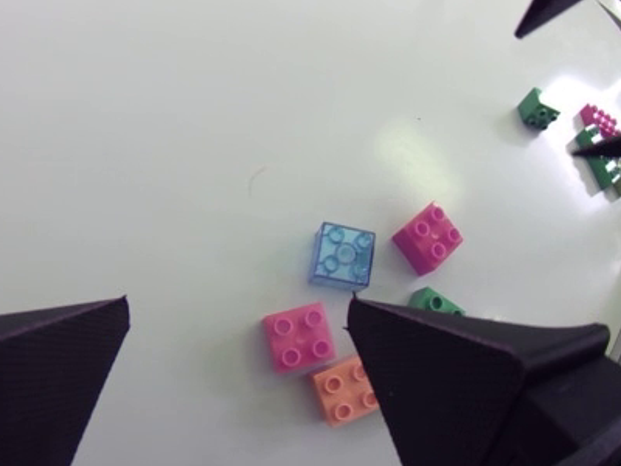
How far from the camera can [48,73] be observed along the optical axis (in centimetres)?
21.8

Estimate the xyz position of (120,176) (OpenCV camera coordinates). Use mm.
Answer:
(-122, -36, 202)

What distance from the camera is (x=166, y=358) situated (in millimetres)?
176

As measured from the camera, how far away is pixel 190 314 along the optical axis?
7.28 inches

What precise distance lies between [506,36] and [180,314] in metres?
0.437

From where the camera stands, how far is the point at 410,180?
9.21 inches

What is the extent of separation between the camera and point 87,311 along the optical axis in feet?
0.253

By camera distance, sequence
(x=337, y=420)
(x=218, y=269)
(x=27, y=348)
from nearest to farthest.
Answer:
(x=27, y=348) < (x=337, y=420) < (x=218, y=269)

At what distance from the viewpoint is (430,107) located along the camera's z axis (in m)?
0.259

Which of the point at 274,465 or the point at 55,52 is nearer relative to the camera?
the point at 274,465

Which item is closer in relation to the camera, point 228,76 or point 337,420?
point 337,420

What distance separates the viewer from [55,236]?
18.2cm

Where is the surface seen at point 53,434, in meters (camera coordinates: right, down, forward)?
(-0.057, 0.050, 0.057)

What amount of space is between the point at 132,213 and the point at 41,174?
0.274 feet

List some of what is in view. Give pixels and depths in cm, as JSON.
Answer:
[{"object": "orange brick", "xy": [345, 390], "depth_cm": 16.8}, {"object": "blue brick", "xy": [345, 253], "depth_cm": 19.2}, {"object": "green brick", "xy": [435, 299], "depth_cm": 19.0}, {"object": "red brick", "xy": [300, 337], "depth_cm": 17.3}]

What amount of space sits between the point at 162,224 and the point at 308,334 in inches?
4.20

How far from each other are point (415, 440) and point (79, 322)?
9.2cm

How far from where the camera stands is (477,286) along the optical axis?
0.219 meters
